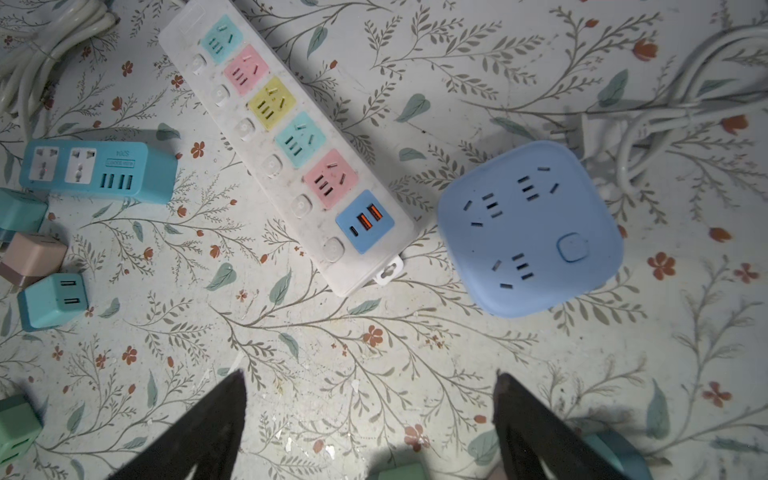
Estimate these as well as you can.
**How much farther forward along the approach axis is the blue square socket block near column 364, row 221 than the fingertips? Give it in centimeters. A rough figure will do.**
Projected onto the approach axis, the distance from the fingertips to the blue square socket block near column 364, row 221 comes to 12 cm.

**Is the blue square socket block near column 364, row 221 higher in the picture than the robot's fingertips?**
Yes.

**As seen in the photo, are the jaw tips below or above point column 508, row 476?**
The jaw tips appear above point column 508, row 476 in the photo.

